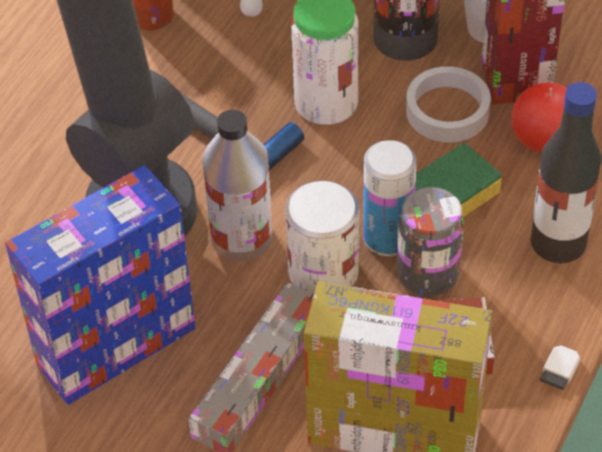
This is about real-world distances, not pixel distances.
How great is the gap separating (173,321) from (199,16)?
473 millimetres

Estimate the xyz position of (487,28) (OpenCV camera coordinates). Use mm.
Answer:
(211, -222, 1931)

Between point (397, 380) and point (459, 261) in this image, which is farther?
point (459, 261)

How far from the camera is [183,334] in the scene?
69.38 inches

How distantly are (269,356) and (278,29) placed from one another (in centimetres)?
49.6

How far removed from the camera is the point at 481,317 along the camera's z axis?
153.9 centimetres

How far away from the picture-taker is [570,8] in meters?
2.05

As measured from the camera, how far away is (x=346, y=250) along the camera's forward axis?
173.6cm

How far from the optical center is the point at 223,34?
203.5 centimetres

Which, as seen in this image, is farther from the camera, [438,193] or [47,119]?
[47,119]

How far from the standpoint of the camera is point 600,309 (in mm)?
1773

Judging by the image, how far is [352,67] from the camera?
6.177 feet

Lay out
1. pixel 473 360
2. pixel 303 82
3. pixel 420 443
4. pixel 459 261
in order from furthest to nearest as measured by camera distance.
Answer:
1. pixel 303 82
2. pixel 459 261
3. pixel 420 443
4. pixel 473 360

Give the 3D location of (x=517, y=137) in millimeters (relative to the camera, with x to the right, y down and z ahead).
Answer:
(240, -98, 1892)

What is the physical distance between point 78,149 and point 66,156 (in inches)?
6.92

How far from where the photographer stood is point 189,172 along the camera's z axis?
1.90 meters

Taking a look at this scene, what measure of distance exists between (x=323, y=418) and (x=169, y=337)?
20.3 centimetres
